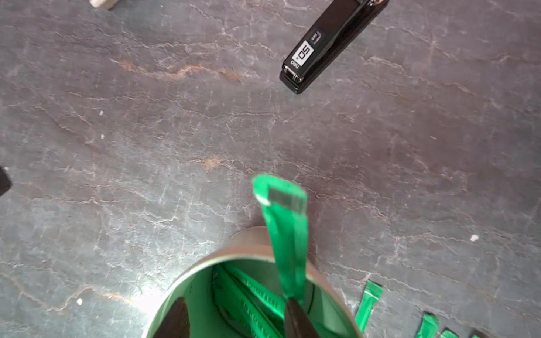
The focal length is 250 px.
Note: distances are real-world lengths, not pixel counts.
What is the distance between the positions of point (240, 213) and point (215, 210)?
1.14 inches

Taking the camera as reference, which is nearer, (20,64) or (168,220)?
(168,220)

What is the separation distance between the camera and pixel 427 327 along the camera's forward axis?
25.5 centimetres

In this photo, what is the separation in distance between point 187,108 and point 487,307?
0.356 metres

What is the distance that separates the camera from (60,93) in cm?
29.3

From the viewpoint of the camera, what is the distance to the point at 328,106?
28.8 centimetres

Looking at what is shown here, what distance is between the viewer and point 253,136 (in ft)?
0.931

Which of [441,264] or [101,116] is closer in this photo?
[441,264]

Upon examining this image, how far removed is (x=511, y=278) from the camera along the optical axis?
26.4 centimetres

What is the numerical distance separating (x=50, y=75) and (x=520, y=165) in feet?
1.794

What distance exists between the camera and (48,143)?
0.929 feet

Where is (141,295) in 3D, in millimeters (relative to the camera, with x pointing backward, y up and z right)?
(-259, -131, -144)

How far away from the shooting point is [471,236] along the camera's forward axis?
0.885 ft

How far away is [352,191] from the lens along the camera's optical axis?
10.84 inches

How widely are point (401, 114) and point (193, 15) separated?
26.7 cm

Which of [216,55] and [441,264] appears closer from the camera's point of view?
[441,264]

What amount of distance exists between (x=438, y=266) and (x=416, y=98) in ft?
0.526

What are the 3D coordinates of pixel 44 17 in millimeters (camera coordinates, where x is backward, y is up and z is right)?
(-308, 196, -314)

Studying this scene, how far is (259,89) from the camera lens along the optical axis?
0.292 m

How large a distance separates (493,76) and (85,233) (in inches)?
18.73

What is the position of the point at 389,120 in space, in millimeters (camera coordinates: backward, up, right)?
(-286, 48, 124)
